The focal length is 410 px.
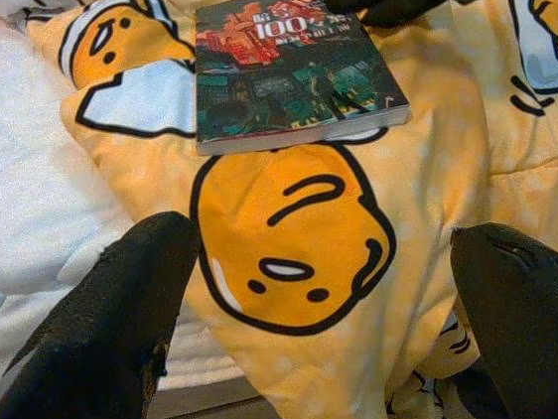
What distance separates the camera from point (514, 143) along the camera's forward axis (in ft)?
1.002

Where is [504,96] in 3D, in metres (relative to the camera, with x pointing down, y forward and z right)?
(-0.090, 0.317, 0.181)

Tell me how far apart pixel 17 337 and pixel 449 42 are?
1.272 feet

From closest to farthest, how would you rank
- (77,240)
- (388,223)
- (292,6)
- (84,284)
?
(84,284), (388,223), (77,240), (292,6)

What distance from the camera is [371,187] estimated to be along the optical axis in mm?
243

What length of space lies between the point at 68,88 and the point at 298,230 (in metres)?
0.264

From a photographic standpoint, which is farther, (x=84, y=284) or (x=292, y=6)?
(x=292, y=6)

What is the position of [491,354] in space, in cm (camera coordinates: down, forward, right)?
(3.0, 8.3, 4.4)

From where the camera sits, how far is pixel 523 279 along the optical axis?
0.074 meters

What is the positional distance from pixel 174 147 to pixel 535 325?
235 mm

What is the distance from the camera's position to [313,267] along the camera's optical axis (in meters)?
0.239

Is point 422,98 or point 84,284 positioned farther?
point 422,98

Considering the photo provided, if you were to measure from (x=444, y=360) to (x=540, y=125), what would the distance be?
0.673 feet

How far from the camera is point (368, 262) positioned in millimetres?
237

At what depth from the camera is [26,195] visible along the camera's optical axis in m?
0.309

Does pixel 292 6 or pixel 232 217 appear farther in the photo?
pixel 292 6

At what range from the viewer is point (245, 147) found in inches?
10.54

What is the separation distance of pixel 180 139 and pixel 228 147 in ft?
0.110

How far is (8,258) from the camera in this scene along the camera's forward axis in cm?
28.8

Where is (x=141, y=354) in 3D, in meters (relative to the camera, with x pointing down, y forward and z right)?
(0.025, 0.071, -0.024)

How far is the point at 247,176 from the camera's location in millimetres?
261

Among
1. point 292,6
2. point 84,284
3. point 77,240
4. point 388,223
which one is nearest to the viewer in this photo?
point 84,284
